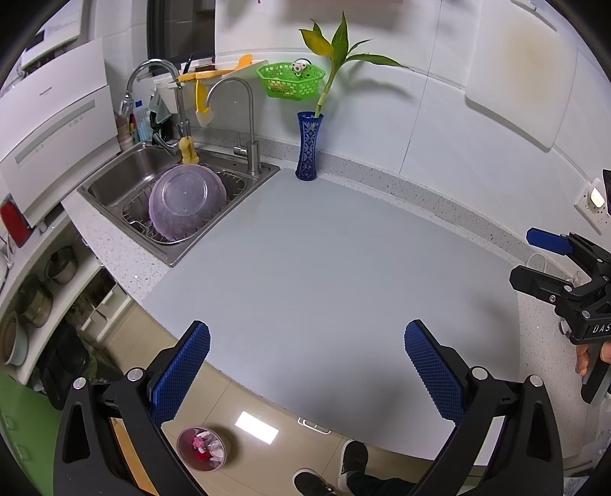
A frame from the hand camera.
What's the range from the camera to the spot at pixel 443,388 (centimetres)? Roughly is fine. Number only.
7
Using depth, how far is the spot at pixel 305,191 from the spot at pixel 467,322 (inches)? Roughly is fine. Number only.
18
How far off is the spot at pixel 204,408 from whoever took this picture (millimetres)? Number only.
869
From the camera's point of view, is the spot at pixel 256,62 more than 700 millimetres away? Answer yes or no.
no
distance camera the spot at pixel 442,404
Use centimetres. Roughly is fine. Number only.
6
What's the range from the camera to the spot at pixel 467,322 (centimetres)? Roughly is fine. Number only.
35
